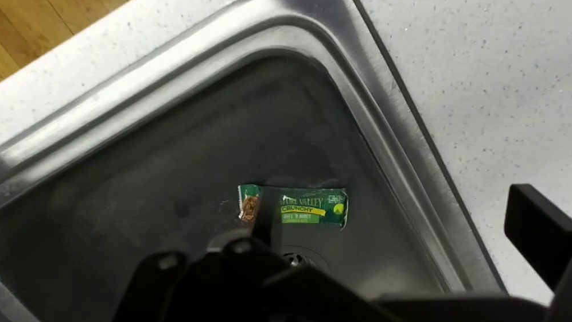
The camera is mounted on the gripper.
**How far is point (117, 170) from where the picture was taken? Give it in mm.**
The z-distance from the camera to point (117, 170) is 505 millimeters.

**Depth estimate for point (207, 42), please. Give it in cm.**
From the lens, point (207, 42) is about 33.3 centimeters away.

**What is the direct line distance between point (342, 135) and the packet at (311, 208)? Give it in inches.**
From point (342, 135) to the packet at (311, 208) it is 3.7 inches.

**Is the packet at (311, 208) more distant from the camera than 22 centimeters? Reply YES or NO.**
YES

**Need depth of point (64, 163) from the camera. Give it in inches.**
Looking through the camera, point (64, 163) is about 14.8 inches away.

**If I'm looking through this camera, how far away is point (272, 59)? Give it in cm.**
Point (272, 59) sits 46.2 centimeters from the camera.

